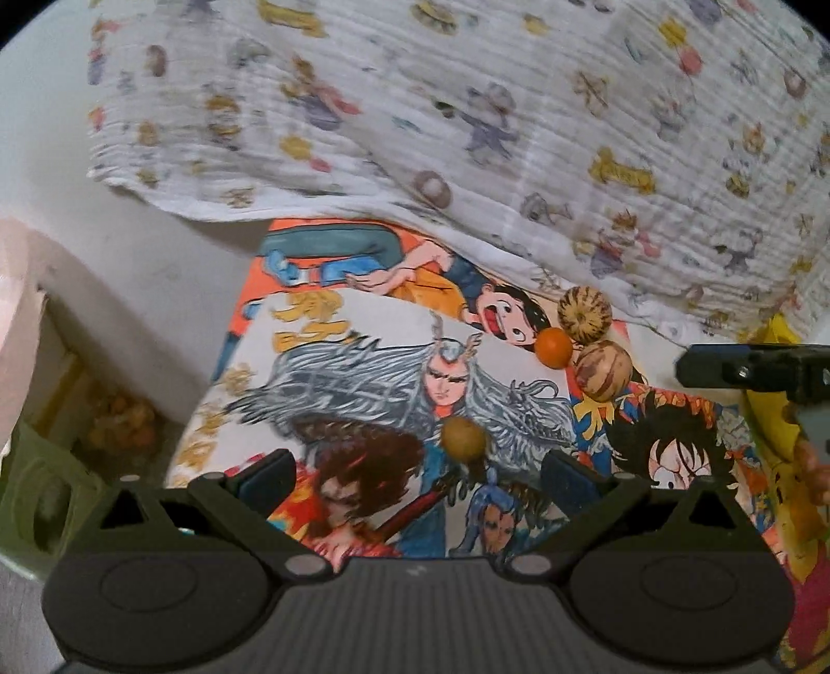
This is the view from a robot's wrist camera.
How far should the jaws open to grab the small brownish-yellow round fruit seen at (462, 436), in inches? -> Approx. 1.2 in
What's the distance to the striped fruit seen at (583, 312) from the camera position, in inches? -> Approx. 12.7 in
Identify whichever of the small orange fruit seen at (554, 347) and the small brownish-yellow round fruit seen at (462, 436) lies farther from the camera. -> The small orange fruit
